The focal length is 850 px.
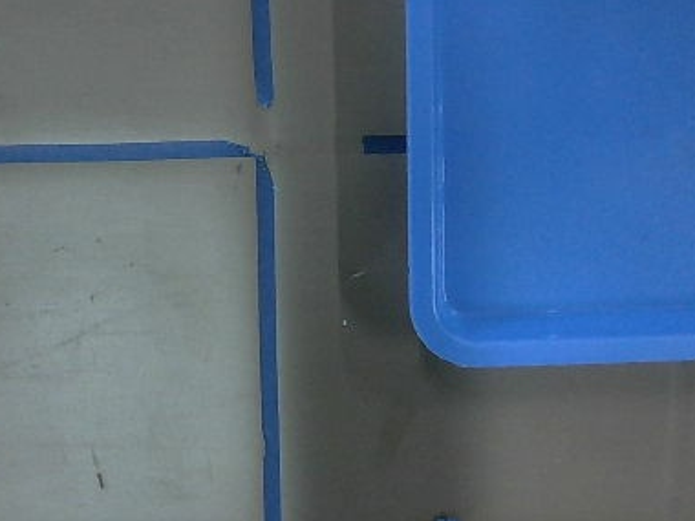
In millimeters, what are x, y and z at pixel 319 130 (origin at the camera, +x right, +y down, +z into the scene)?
(-16, -74, 480)

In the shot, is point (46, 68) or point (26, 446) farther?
point (26, 446)

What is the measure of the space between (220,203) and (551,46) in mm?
205

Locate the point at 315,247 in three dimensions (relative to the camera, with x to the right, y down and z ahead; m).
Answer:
(-0.019, -0.007, 0.490)

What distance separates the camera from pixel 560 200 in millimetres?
498

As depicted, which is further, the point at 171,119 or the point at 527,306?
the point at 527,306

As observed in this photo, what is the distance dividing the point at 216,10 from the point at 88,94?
0.281 ft

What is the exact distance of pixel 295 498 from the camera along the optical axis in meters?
0.511

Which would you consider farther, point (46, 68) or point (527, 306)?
point (527, 306)

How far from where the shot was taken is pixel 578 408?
1.701 feet

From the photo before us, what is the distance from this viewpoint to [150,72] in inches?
18.35

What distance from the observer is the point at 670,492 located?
1.744 feet

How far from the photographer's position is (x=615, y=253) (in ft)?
1.659

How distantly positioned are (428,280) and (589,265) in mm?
104

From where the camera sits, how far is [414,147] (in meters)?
0.455

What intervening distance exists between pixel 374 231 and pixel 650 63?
7.10 inches

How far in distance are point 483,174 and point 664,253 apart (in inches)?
4.55

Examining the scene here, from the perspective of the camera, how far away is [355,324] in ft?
1.636

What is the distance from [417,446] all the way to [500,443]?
4.9 centimetres

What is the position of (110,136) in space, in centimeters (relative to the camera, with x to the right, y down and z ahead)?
(-13.4, -7.0, 46.9)

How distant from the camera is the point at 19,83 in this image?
0.460 meters
